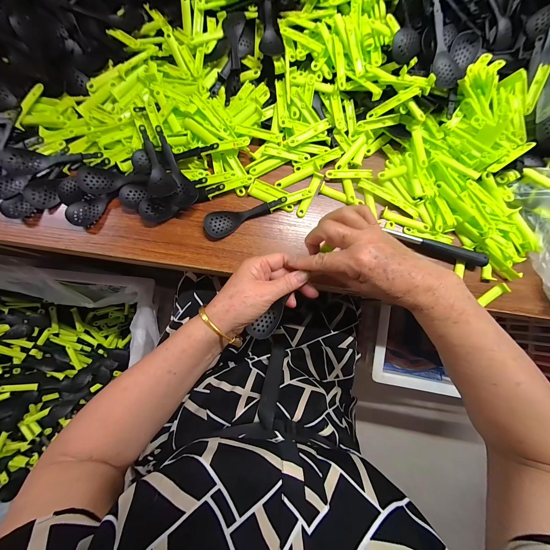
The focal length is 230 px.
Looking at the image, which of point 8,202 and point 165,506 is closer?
point 165,506

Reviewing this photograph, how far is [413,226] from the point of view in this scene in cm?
37.4

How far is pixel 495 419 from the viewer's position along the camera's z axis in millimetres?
241

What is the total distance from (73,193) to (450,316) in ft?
1.720

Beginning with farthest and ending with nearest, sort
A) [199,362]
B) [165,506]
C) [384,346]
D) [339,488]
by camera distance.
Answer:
1. [384,346]
2. [199,362]
3. [339,488]
4. [165,506]

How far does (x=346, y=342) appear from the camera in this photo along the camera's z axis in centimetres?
49.8

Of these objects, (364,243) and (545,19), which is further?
(545,19)

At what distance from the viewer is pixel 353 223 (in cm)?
26.1

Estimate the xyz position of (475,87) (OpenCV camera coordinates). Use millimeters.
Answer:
(295, -276, 344)

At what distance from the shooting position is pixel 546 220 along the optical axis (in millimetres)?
350

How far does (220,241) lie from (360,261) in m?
0.214

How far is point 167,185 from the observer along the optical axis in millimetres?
354

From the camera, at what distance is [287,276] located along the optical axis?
29.2cm

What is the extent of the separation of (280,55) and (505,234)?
1.464 feet

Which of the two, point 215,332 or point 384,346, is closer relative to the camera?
point 215,332

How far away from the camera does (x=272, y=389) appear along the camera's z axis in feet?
1.132

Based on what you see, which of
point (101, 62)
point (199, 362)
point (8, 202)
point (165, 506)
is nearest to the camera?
point (165, 506)

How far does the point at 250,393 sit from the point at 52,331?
69.7 cm

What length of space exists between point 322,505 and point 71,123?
59.8 cm

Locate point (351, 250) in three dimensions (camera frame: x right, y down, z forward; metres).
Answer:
(0.082, -0.027, 0.253)

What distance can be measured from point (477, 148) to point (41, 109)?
67.8 cm

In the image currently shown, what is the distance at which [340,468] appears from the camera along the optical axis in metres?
0.224

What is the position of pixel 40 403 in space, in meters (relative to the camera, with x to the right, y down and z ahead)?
(-0.669, 0.365, 0.668)
